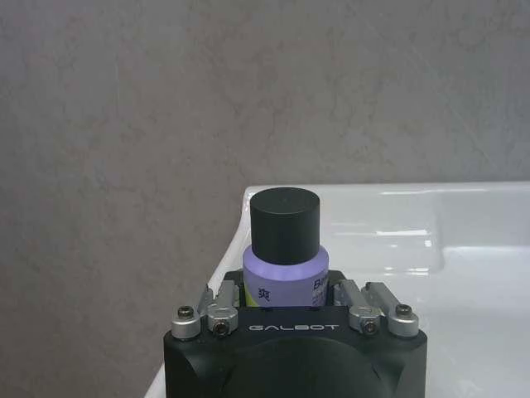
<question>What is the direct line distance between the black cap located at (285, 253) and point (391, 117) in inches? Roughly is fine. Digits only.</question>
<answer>10</answer>
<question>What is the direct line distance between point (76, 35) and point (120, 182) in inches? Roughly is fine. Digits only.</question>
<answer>7</answer>
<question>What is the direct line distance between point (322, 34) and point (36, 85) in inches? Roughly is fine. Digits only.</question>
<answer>14</answer>
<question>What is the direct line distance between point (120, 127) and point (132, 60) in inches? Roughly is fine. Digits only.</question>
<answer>3</answer>
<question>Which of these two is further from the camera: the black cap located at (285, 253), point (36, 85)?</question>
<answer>point (36, 85)</answer>
